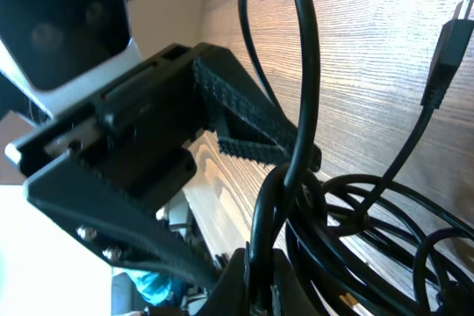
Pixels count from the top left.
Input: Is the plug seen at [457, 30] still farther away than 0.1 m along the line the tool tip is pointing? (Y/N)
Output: N
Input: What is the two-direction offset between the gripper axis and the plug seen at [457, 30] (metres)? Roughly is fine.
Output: right by 0.09, up by 0.07
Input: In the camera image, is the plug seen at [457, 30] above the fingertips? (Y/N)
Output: Y
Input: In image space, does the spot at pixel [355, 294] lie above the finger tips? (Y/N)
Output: N
